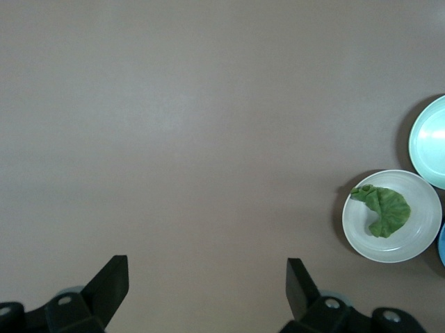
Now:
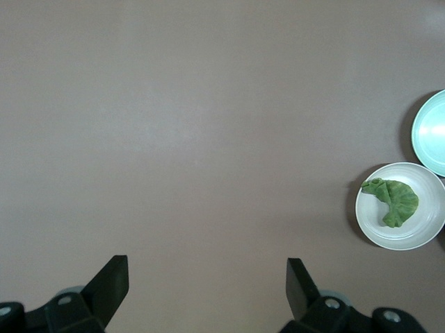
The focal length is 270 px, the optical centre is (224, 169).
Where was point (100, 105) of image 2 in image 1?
[75, 87]
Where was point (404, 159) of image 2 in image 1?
[398, 167]
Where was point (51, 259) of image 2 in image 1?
[18, 247]
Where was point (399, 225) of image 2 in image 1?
[386, 236]
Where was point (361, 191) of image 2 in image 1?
[350, 198]
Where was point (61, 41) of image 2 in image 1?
[33, 12]
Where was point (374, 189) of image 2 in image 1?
[364, 196]
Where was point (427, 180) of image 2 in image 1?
[422, 190]
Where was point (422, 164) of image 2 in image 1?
[417, 173]
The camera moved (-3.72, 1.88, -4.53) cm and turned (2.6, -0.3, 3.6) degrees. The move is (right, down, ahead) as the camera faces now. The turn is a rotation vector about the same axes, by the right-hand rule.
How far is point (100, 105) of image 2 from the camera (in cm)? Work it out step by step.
Match in image 1: (75, 87)
Lens distortion: small
Corrected for the turn = (75, 87) rotated by (-2.6, 0.3, -3.6) degrees = (74, 110)
Disparity in x = 74 - 100 = -26 px
Pixels from centre = 74 - 224 = -150 px
Depth = (focal length * move right - pixels from centre * move ahead) / disparity = (270 * (-3.72) - (-150) * (-4.53)) / (-26) = (-1004.4 - 679.5) / (-26) = -1683.9 / (-26) = 64.8 cm
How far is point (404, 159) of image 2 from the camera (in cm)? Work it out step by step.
Match in image 1: (398, 167)
Lens distortion: small
Corrected for the turn = (398, 167) rotated by (-2.6, 0.3, -3.6) degrees = (400, 168)
Disparity in y = 168 - 159 = 9 px, too small to triangulate
Estimated depth: about 60.8 cm
